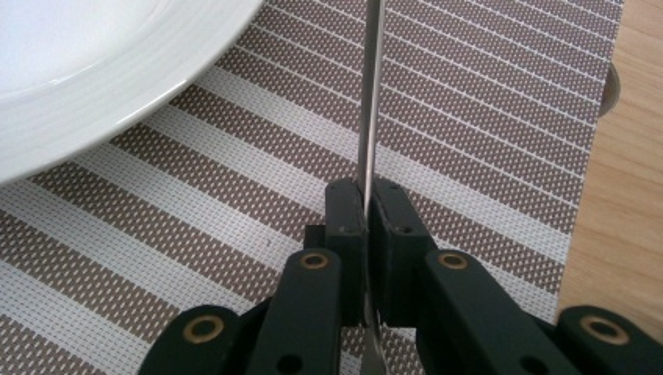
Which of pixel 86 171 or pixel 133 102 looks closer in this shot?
pixel 133 102

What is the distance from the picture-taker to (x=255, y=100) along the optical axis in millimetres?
127

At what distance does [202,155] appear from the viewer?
117 mm

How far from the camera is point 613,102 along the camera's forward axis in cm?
14.3

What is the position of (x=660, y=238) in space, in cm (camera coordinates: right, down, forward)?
(12.0, 1.9, 12.3)

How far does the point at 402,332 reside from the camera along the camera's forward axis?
86 millimetres

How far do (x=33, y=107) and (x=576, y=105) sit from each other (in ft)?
0.61

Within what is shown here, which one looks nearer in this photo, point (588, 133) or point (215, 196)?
point (215, 196)

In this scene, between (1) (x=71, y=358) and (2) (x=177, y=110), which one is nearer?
(1) (x=71, y=358)

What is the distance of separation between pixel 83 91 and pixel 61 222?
0.04 meters

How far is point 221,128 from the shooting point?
12.2cm

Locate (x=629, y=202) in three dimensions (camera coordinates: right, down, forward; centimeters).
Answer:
(11.3, 0.6, 12.7)

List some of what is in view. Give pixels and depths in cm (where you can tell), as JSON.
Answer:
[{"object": "thin metal utensil", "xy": [371, 94]}, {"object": "placemat", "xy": [469, 117], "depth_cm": 13.3}]

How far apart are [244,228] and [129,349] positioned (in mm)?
46

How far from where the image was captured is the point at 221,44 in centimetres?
9.0

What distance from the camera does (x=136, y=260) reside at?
104 mm

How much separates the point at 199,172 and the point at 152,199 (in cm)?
1.7

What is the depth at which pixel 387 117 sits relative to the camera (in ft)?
0.42
